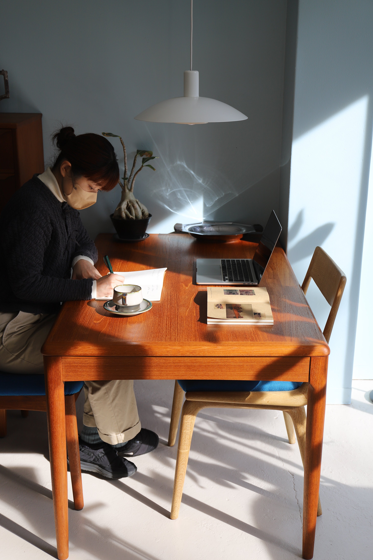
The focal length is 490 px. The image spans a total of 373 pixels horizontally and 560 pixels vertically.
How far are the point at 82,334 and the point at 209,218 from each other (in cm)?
148

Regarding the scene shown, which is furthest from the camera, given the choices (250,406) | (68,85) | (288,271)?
(68,85)

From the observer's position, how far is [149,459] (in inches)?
82.9

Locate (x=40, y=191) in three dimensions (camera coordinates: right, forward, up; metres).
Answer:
(-0.53, 1.78, 0.32)

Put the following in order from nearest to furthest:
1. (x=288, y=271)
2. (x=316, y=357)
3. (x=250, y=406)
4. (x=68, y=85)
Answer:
(x=316, y=357)
(x=250, y=406)
(x=288, y=271)
(x=68, y=85)

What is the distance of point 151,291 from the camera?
72.1 inches

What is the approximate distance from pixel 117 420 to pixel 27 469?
46cm

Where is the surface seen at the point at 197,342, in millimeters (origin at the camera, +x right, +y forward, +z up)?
(32, 1435, -185)

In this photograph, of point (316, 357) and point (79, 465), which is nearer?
point (316, 357)

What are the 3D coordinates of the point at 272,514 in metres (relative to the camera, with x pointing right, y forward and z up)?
(0.32, 1.81, -0.87)

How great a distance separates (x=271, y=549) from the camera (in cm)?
166

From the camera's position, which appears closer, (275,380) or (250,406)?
(275,380)

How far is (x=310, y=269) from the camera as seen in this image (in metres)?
2.13

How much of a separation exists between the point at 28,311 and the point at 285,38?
1875mm

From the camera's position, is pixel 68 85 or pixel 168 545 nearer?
pixel 168 545

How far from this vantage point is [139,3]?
8.14ft

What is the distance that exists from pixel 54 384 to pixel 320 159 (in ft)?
5.14

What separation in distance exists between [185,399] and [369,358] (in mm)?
1331

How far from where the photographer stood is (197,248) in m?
2.46

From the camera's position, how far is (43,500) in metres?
1.87

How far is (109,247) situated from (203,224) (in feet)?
1.83

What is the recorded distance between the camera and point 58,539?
1595mm

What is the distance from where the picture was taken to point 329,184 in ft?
7.52
